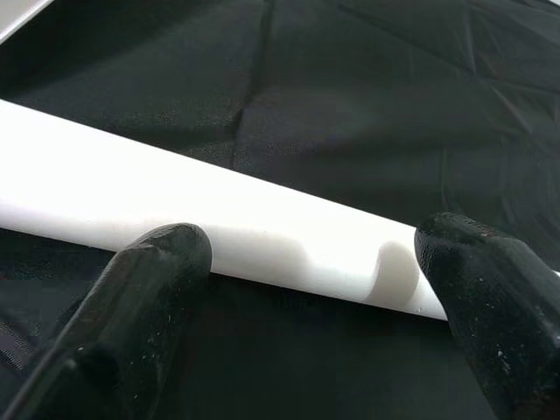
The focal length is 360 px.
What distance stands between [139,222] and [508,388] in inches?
3.74

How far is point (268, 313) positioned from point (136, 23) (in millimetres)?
171

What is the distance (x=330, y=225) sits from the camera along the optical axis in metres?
0.118

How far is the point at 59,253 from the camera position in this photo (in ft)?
0.371

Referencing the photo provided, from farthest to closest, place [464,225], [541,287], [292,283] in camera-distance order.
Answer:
[292,283] > [464,225] > [541,287]

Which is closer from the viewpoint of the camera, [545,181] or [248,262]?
[248,262]

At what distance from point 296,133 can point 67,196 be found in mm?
107

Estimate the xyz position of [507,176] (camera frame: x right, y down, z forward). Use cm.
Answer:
(13.8, -2.3, 21.5)

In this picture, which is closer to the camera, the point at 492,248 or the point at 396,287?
the point at 492,248

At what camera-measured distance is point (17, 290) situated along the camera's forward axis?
105 millimetres

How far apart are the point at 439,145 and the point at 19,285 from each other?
0.209m

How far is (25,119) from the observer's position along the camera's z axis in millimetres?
100

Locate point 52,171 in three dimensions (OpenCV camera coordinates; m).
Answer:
(-0.063, -0.012, 0.096)

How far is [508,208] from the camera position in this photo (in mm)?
202

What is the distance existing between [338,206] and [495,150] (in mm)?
160

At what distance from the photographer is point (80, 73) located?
0.152 m

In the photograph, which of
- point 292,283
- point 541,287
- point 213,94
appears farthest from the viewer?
point 213,94

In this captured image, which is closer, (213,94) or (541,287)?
(541,287)

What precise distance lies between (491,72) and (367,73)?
0.164 meters

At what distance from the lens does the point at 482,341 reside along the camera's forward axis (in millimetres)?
69

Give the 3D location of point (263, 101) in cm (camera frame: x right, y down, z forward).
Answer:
(-0.9, -5.6, 17.8)

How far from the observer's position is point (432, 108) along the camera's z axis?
0.237m

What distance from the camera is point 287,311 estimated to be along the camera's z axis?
129 millimetres
